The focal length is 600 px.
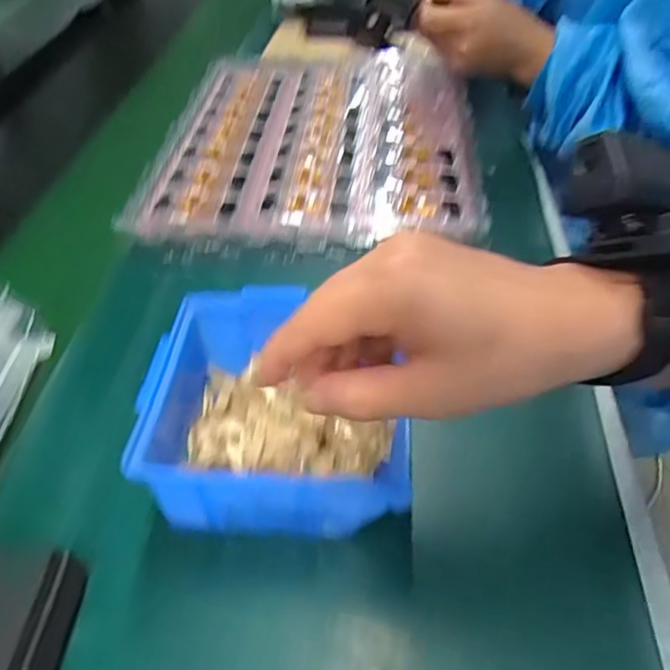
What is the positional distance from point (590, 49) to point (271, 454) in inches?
17.56

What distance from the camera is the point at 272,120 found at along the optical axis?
59.9 centimetres

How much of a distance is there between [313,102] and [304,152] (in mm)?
101

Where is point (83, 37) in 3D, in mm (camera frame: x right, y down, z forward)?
(-424, -501, 1007)

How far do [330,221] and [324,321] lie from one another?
26.6 centimetres

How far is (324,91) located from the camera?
0.643 m

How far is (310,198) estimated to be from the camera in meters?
0.502

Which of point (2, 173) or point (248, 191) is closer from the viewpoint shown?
point (248, 191)

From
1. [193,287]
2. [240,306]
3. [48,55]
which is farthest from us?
[48,55]

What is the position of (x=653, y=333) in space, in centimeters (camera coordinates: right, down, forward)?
(12.0, 0.0, 22.5)

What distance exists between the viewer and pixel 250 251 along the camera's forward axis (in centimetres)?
46.8

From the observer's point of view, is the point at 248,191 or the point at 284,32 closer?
the point at 248,191

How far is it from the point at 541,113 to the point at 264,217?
285 mm

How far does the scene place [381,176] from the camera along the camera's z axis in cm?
51.7

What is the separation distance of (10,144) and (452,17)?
1.028 metres

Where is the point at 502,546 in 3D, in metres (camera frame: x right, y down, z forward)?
(0.093, 0.117, 0.331)

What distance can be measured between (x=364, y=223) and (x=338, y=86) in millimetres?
270

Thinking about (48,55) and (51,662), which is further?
(48,55)

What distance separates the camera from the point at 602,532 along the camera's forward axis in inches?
12.41

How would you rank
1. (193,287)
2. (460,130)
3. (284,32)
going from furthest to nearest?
(284,32)
(460,130)
(193,287)

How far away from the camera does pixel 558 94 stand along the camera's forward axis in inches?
20.84

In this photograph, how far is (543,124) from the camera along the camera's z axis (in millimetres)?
567

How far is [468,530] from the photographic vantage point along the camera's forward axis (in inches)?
13.22
